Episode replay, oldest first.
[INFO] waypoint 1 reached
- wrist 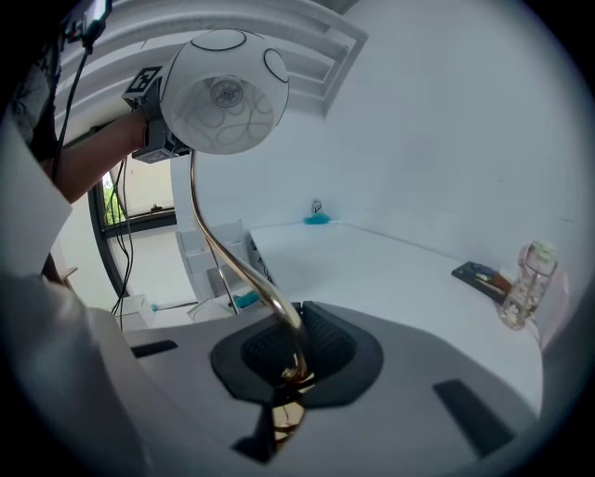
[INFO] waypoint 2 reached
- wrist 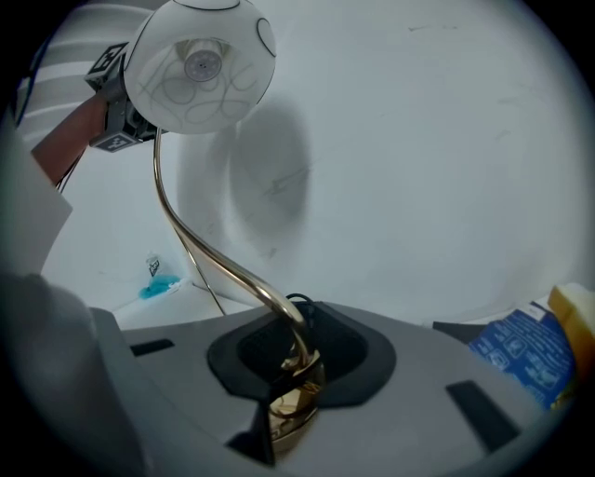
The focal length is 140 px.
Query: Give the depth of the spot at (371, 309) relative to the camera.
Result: approximately 13.7 cm
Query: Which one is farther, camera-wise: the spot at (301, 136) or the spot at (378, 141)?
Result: the spot at (301, 136)
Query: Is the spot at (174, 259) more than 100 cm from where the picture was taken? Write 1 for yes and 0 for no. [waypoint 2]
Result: 0
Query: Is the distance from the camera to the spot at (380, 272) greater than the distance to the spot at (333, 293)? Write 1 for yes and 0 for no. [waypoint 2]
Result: 0
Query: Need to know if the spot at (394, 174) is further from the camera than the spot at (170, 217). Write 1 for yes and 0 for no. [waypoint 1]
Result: 0
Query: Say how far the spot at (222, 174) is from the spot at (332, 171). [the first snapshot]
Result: approximately 73.8 cm
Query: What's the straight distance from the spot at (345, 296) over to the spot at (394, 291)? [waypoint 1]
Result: approximately 12.1 cm
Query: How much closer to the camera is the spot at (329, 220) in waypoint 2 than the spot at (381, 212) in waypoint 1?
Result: 52.8 cm
